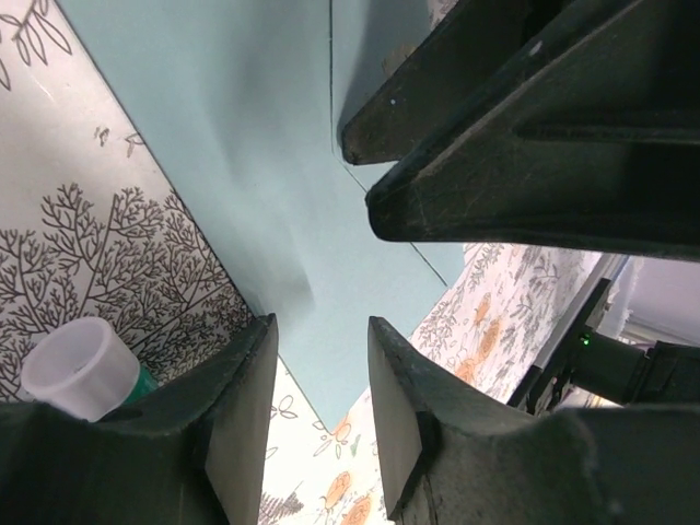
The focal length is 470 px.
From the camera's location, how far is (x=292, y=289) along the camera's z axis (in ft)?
0.514

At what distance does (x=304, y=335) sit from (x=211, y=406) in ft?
0.307

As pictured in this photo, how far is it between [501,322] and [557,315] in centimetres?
15.2

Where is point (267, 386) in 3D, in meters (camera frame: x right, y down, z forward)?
(-0.021, 0.032, 0.119)

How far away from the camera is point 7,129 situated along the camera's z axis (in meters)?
0.083

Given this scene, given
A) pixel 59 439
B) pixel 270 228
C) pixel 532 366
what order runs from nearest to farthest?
1. pixel 59 439
2. pixel 270 228
3. pixel 532 366

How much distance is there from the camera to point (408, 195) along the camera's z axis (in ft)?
0.323

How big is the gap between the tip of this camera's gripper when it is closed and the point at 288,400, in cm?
4.2

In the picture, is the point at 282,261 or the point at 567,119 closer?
the point at 567,119

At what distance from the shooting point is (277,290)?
0.151m

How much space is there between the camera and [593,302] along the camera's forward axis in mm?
532

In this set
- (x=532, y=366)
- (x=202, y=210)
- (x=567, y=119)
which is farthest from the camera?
(x=532, y=366)

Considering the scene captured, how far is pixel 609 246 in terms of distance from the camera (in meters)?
0.100

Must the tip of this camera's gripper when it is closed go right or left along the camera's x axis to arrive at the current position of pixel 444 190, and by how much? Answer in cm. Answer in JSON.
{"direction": "right", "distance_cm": 2.9}

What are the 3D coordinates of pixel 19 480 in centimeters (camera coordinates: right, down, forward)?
(-2.2, 1.5, 3.0)

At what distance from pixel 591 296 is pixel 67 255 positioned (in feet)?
1.796

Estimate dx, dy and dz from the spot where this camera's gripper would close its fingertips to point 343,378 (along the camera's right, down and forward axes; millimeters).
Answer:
(7, 29, 50)

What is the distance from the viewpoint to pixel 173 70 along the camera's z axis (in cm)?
10.4

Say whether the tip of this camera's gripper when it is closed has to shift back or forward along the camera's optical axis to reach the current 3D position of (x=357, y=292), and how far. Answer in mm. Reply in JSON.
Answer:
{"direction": "forward", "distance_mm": 37}

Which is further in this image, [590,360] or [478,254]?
[590,360]

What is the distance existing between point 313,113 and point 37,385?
10.0cm

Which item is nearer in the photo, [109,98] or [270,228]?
[109,98]

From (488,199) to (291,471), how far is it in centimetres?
14.3

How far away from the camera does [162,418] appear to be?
0.221 ft

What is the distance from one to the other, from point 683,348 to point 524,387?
151 mm

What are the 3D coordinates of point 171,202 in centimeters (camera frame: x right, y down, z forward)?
(-4.4, -1.5, 11.3)

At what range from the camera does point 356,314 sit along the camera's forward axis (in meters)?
0.190
